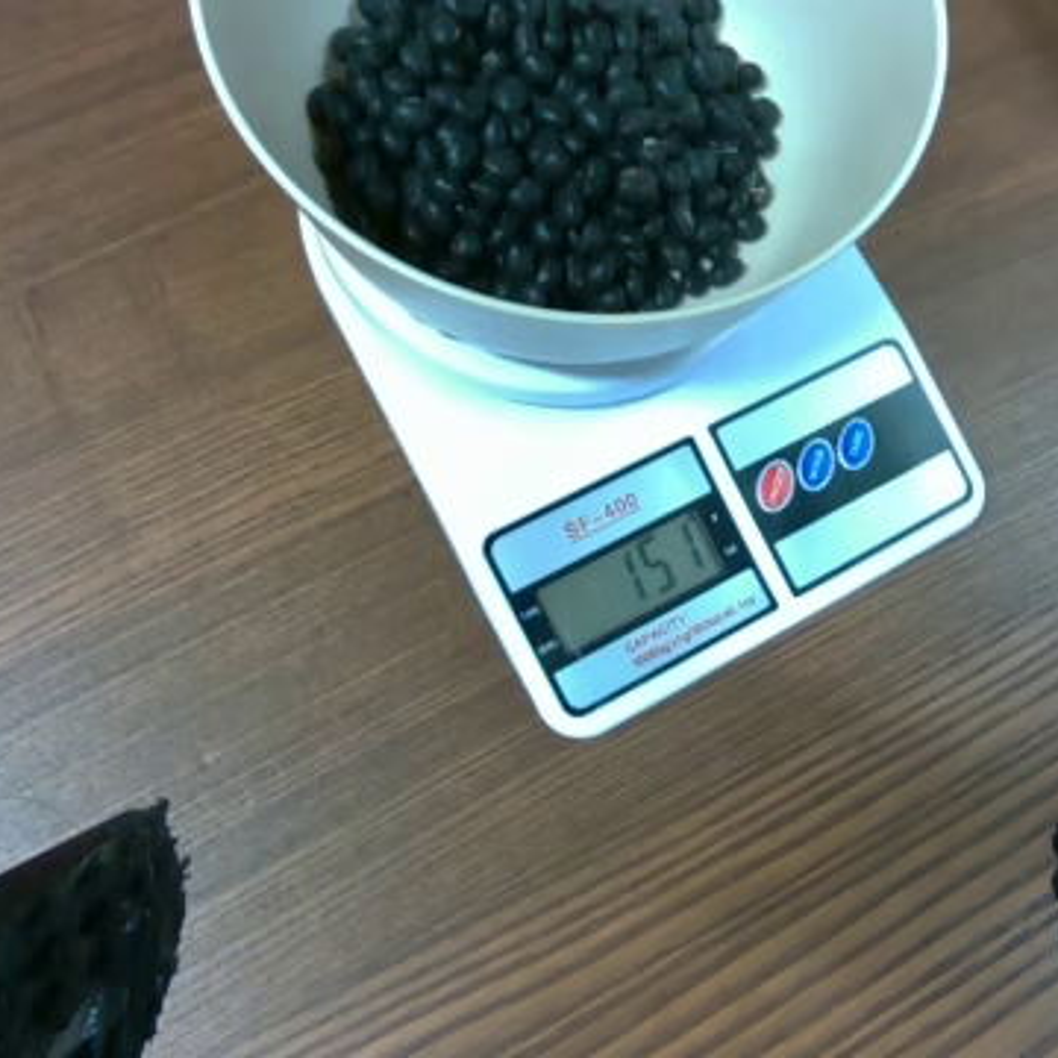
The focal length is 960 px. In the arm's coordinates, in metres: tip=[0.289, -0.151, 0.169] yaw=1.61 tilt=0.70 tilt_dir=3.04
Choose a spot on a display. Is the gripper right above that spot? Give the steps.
Display: at (653, 571)
Spot straight below the gripper: (563, 799)
Gap right in the image ≈ 0.022 m
Gap up in the image ≈ 0.062 m
Image right, in the arm's axes = (cos(yaw), sin(yaw)) = (cos(1.61), sin(1.61)) = (-0.039, 0.999)
Image up, in the arm's axes = (-sin(yaw), cos(yaw)) = (-0.999, -0.039)
Move = gap right × image right + gap up × image up = 0.022 × (-0.039, 0.999) + 0.062 × (-0.999, -0.039) = (-0.063, 0.020) m
Goal = tip + move = (0.289, -0.151) + (-0.063, 0.020) = (0.226, -0.131) m
Length of the move = √((-0.063)² + 0.020²) = 0.066 m
Lined up (within 0.02 m)? 0.066 ≥ 0.02, so no
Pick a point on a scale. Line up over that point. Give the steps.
Scale: at (680, 495)
Spot straight below the gripper: (563, 799)
Gap right in the image ≈ 0.029 m
Gap up in the image ≈ 0.085 m
Image right, in the arm's axes = (cos(yaw), sin(yaw)) = (cos(1.61), sin(1.61)) = (-0.039, 0.999)
Image up, in the arm's axes = (-sin(yaw), cos(yaw)) = (-0.999, -0.039)
Move = gap right × image right + gap up × image up = 0.029 × (-0.039, 0.999) + 0.085 × (-0.999, -0.039) = (-0.086, 0.026) m
Goal = tip + move = (0.289, -0.151) + (-0.086, 0.026) = (0.203, -0.125) m
Length of the move = √((-0.086)² + 0.026²) = 0.090 m
Lined up already (within 0.02 m)? 0.090 ≥ 0.02, so no
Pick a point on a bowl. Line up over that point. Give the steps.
Bowl: at (856, 57)
Spot straight below the gripper: (563, 799)
Gap right in the image ≈ 0.068 m
Gap up in the image ≈ 0.191 m
Image right, in the arm's axes = (cos(yaw), sin(yaw)) = (cos(1.61), sin(1.61)) = (-0.039, 0.999)
Image up, in the arm's axes = (-sin(yaw), cos(yaw)) = (-0.999, -0.039)
Move = gap right × image right + gap up × image up = 0.068 × (-0.039, 0.999) + 0.191 × (-0.999, -0.039) = (-0.193, 0.060) m
Goal = tip + move = (0.289, -0.151) + (-0.193, 0.060) = (0.096, -0.091) m
Length of the move = √((-0.193)² + 0.060²) = 0.202 m
Lined up already (within 0.02 m)? 0.202 ≥ 0.02, so no
